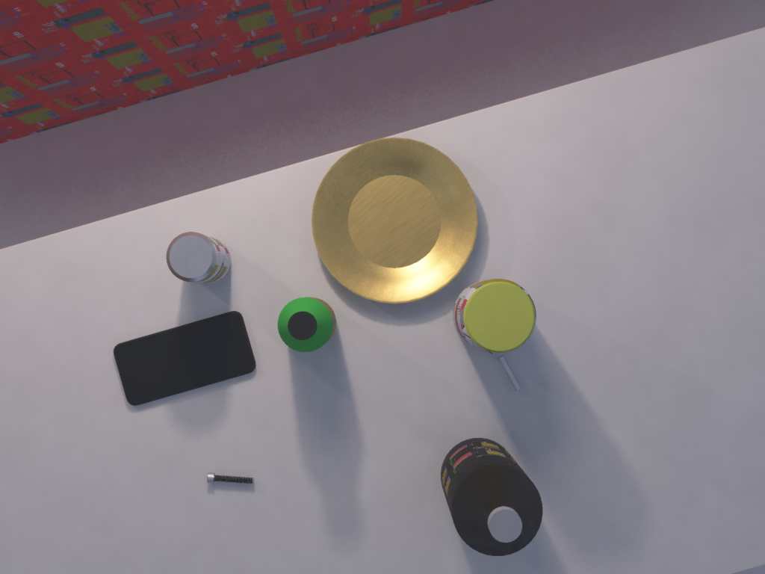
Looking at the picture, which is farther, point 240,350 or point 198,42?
point 198,42

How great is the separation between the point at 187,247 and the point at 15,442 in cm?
34.0

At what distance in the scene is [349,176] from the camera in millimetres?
1401

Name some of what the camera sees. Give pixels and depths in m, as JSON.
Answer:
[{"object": "bolt", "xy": [228, 478], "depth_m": 1.402}, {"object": "phone", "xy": [184, 358], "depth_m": 1.404}]

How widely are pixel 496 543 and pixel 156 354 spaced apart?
480mm

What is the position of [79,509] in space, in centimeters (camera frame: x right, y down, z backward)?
(-35.1, 25.8, -141.0)

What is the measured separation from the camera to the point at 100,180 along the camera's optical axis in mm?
2227

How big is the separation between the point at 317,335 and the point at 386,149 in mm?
247

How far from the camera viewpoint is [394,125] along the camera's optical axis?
87.70 inches

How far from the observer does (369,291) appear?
1392mm

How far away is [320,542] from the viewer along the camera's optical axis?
55.51 inches

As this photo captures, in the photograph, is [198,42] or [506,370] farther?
[198,42]

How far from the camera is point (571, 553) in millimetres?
1410

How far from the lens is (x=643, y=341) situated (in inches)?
55.60

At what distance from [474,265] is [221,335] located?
304mm

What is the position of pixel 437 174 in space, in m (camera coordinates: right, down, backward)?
(0.063, -0.130, -1.401)

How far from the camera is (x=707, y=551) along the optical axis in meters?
1.410
